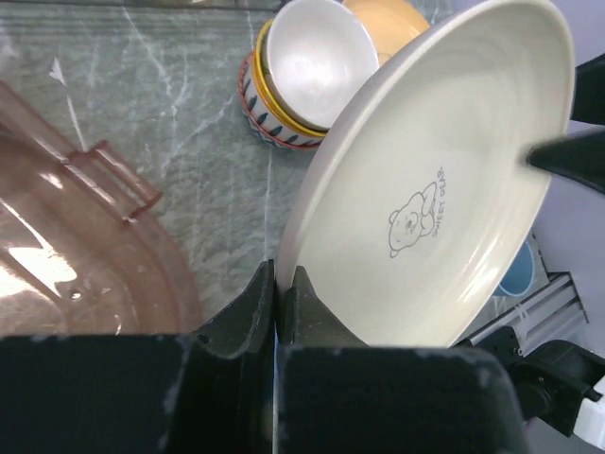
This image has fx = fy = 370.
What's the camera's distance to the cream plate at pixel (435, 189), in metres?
0.190 metres.
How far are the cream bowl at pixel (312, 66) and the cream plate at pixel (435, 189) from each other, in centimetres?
19.6 centimetres.
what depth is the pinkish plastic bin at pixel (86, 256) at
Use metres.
0.323 metres.
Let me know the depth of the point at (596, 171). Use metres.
0.199 metres.
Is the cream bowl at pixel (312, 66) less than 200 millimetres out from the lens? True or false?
False.
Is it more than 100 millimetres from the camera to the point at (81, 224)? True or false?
True.
